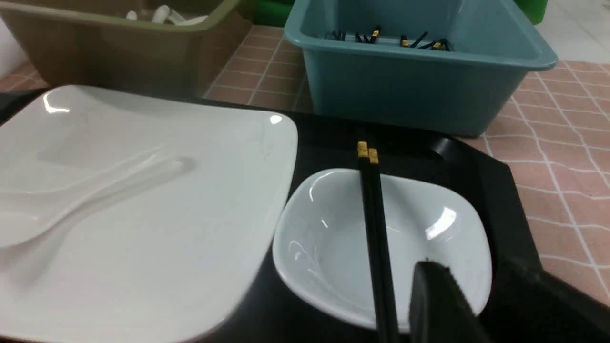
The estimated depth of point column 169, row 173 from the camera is 13.8 in.
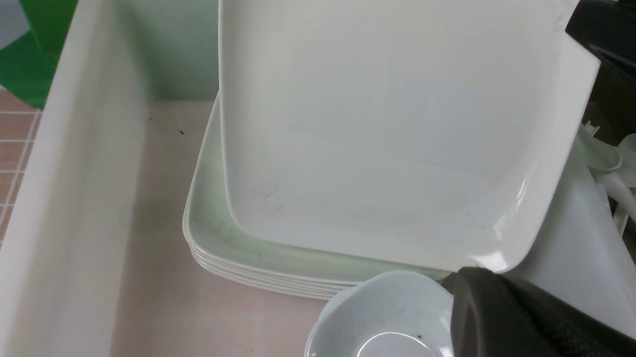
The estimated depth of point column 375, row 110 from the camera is 13.0 in.
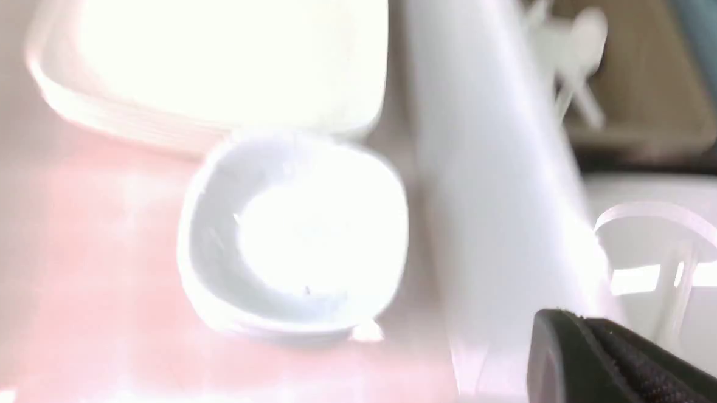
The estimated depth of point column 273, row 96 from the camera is 14.8 in.
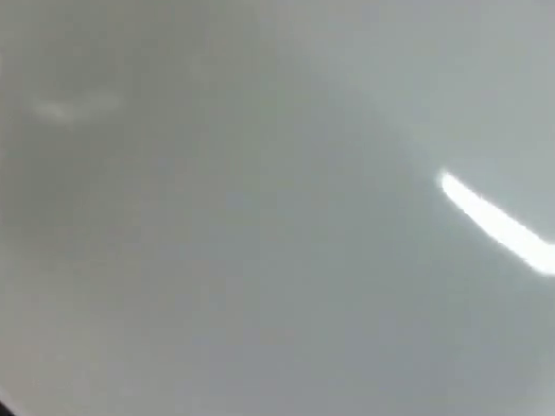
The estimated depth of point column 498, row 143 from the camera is 13.8 in.
